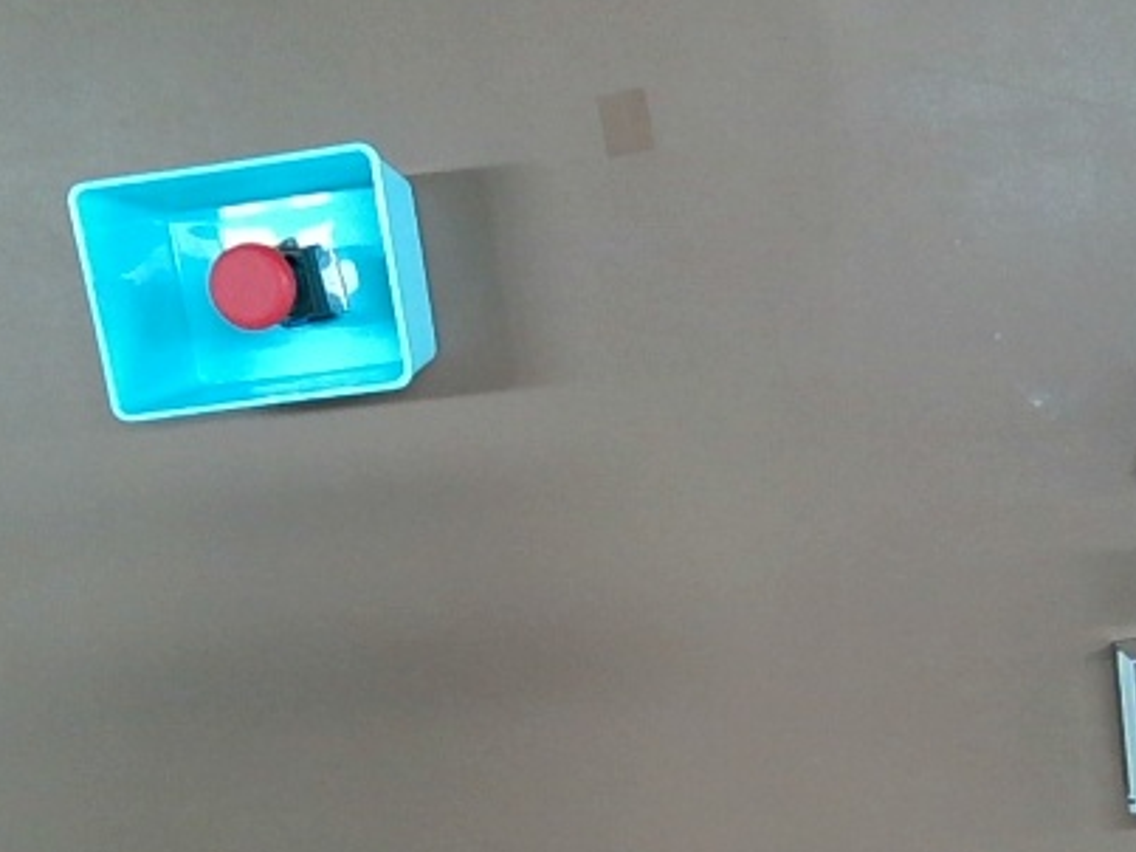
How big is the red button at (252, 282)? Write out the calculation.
Real span ≈ 3.7 cm
Endpoints: (252, 244), (252, 328)
Span in the image = 328 - 244 = 84 px
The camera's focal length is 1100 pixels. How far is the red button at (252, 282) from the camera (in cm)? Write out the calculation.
Depth = focal length * real span / span in the image = 1100 * 3.7 / 84 = 48.5 cm
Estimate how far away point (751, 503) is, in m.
0.564
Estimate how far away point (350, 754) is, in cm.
60.4
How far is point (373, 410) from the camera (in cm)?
56.8
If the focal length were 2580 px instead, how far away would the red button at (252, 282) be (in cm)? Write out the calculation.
Depth = focal length * real span / span in the image = 2580 * 3.7 / 84 = 113.6 cm
